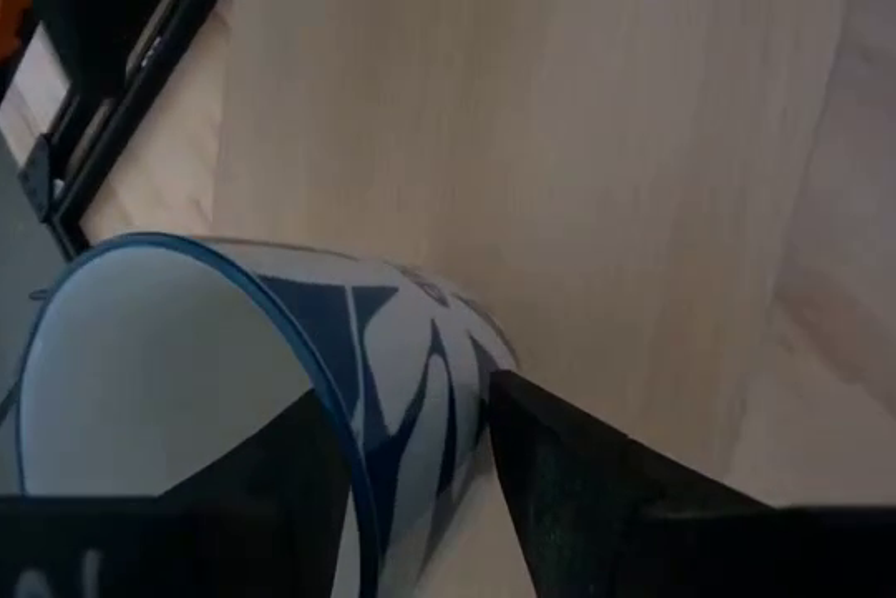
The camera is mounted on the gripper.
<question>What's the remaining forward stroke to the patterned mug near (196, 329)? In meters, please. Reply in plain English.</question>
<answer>Counting only the direction the gripper points, the patterned mug near (196, 329) is ahead of the jaw tips by 0.016 m.</answer>
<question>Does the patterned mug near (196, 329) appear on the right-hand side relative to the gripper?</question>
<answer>no</answer>
